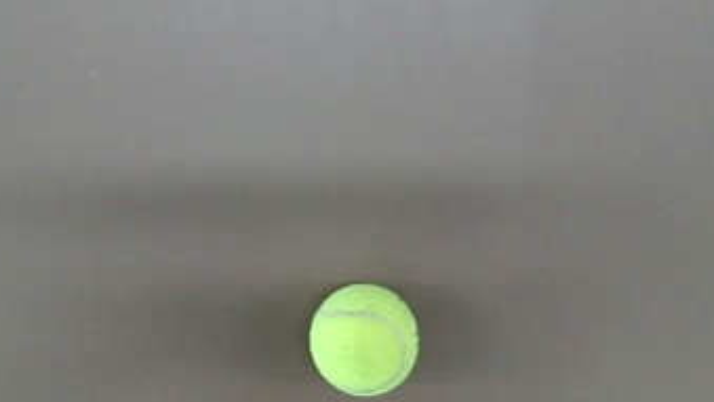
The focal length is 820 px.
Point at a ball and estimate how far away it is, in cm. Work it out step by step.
Pixel: (367, 333)
Endpoints: (364, 285), (364, 396)
Span in the image = 396 - 285 = 111 px
Real span ≈ 6.4 cm
Depth = focal length · real span / span in the image = 820 · 6.4 / 111 = 47.3 cm
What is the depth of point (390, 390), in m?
0.52
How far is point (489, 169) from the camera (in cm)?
50.3
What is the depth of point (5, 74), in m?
0.50
